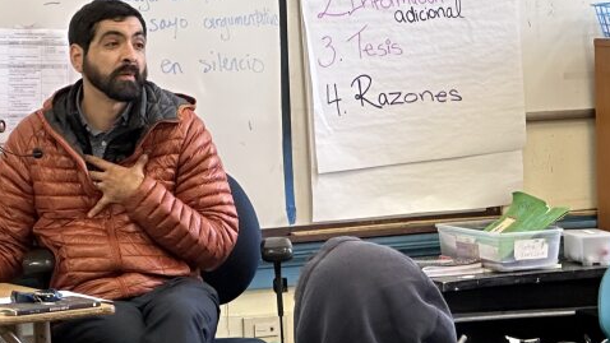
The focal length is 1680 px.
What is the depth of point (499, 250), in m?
4.848
